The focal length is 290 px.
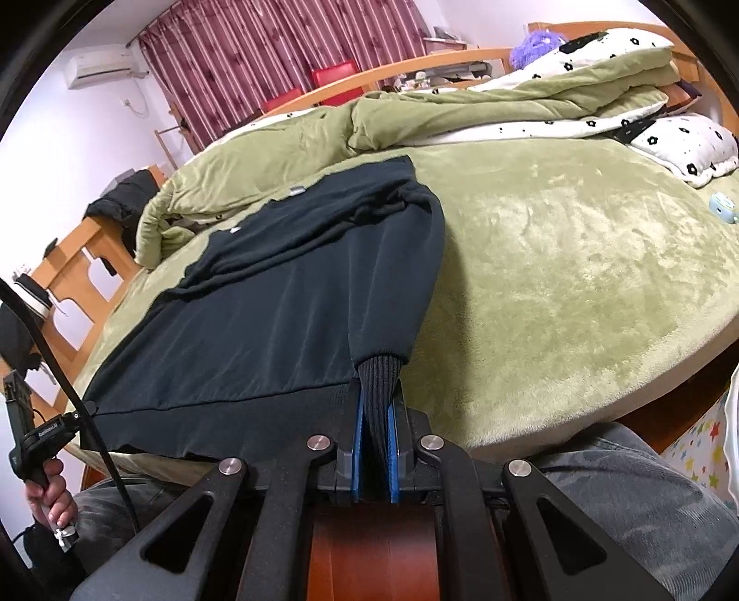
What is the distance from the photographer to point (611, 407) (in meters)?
0.155

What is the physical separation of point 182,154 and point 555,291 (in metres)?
3.155

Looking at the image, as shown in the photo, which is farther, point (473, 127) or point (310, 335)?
point (473, 127)

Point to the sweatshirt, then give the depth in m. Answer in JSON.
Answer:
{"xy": [286, 314], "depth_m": 0.301}

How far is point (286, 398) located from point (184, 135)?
3063 mm

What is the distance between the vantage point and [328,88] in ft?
2.874

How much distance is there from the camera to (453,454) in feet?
0.243

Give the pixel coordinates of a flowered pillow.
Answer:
[684, 144]

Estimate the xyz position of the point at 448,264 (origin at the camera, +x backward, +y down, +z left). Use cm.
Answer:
(-27.3, -5.0, -7.2)

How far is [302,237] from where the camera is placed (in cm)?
40.3

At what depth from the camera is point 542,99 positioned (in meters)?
0.440

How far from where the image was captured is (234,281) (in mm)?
423

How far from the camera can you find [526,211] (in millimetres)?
291

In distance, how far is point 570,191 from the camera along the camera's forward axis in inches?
11.46

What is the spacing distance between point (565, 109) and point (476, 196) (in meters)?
0.442

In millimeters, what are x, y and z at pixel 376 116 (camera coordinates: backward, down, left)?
(-617, -520, -3)

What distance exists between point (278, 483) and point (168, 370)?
357 millimetres

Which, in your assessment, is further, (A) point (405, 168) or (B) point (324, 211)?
(A) point (405, 168)

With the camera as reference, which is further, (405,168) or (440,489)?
(405,168)
